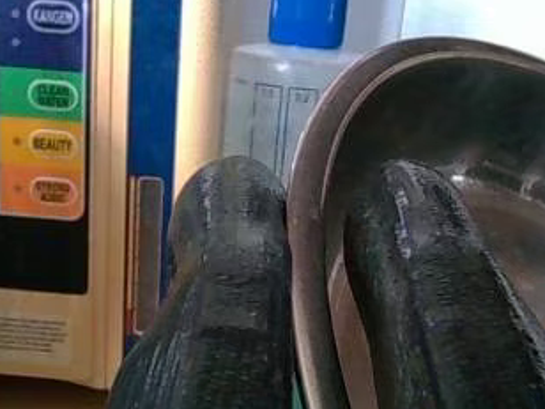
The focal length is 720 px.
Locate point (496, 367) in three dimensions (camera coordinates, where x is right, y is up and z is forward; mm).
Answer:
(19, -14, 62)

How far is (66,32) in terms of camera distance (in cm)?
25.8

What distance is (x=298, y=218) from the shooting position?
97 millimetres

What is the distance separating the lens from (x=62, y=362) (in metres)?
0.30

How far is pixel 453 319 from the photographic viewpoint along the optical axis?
67 millimetres

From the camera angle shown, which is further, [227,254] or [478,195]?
[478,195]

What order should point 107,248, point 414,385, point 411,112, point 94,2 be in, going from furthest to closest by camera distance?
1. point 107,248
2. point 94,2
3. point 411,112
4. point 414,385

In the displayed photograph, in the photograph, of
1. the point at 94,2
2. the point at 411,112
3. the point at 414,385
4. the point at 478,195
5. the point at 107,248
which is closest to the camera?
the point at 414,385

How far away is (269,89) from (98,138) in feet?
0.22

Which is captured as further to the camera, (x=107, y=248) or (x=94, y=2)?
(x=107, y=248)

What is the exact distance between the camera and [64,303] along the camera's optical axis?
293 millimetres

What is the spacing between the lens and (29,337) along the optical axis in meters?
0.30

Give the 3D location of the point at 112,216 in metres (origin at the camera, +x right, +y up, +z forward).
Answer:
(-0.063, -0.005, 0.282)

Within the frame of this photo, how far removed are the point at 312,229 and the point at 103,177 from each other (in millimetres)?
194

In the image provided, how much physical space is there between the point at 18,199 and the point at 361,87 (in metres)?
0.19

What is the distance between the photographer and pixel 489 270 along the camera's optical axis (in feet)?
0.25

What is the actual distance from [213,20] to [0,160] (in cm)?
9.8

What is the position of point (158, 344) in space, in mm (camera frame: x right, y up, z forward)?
(-11, -13, 68)

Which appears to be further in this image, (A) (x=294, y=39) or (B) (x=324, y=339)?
(A) (x=294, y=39)

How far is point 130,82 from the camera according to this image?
0.870 ft

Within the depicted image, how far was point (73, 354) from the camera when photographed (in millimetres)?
301

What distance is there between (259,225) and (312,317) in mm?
13
